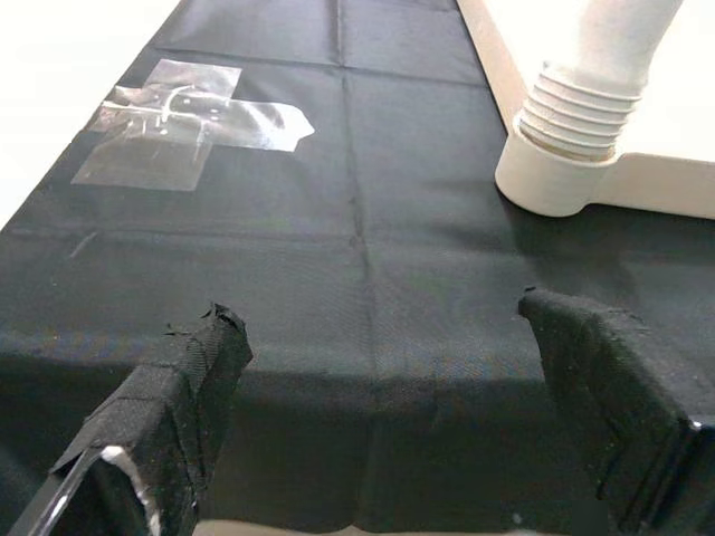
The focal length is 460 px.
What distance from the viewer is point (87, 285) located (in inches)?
7.11

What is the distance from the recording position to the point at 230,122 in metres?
0.282

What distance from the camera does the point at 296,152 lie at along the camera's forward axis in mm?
269

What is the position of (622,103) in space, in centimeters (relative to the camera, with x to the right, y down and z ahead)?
(11.8, -7.6, 20.4)

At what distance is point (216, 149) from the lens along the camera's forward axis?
0.851 feet

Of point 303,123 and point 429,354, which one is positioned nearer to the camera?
point 429,354

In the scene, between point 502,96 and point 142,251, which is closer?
point 142,251

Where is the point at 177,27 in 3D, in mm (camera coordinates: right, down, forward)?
(-155, -203, 373)

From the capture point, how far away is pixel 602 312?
0.081 m

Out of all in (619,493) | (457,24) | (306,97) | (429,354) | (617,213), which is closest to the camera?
(619,493)

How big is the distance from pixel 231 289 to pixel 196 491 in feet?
0.401

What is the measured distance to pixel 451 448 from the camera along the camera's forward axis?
0.185m

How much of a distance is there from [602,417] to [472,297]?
134mm

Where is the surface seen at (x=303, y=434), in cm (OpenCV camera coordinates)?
(-2.3, 6.5, 17.8)

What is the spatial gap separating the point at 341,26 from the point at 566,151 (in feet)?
0.939

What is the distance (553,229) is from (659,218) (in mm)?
76

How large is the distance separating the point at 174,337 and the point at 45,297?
13.0cm

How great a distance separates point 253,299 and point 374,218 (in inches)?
3.19

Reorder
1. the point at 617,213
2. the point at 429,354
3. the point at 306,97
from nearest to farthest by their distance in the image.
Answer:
the point at 429,354 → the point at 617,213 → the point at 306,97

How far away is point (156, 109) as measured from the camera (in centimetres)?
27.8

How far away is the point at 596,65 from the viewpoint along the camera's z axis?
0.197m

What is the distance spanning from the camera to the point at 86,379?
0.159 meters

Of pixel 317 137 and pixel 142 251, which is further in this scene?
pixel 317 137
